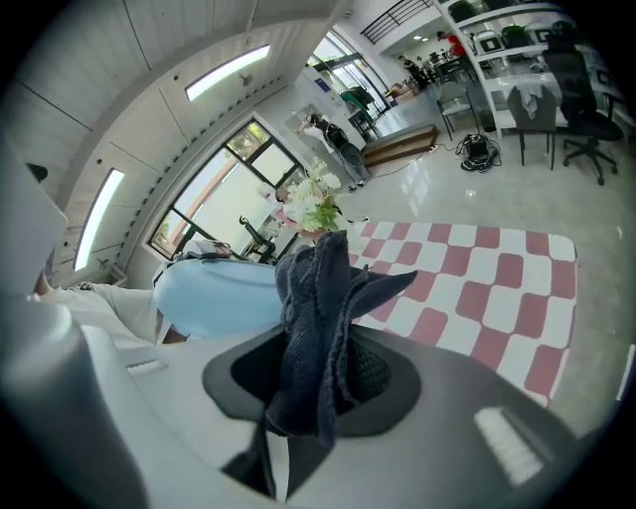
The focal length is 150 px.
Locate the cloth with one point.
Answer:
[320, 327]

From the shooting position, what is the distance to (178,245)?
2.64 meters

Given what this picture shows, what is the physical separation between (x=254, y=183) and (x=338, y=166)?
1.92 metres

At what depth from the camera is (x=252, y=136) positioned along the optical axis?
2872 mm

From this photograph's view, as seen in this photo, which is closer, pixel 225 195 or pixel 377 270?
pixel 377 270

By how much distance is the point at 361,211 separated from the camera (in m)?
2.23

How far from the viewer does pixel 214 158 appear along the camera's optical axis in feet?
8.80

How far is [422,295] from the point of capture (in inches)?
12.56

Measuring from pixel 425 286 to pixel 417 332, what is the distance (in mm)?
116

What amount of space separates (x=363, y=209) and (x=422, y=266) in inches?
80.36

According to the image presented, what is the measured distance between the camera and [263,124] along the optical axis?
2.78 meters

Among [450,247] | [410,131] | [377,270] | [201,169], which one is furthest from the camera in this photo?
[201,169]

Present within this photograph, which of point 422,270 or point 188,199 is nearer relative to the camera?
point 422,270

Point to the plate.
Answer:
(215,298)

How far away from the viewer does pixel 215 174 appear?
9.136 ft

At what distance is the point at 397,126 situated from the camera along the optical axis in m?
2.75

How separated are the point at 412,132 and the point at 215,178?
4114mm

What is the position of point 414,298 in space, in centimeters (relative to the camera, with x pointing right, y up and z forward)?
(25.8, -12.6, 33.1)

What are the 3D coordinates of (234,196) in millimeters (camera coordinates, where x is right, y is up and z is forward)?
(-1791, 1192, 3041)
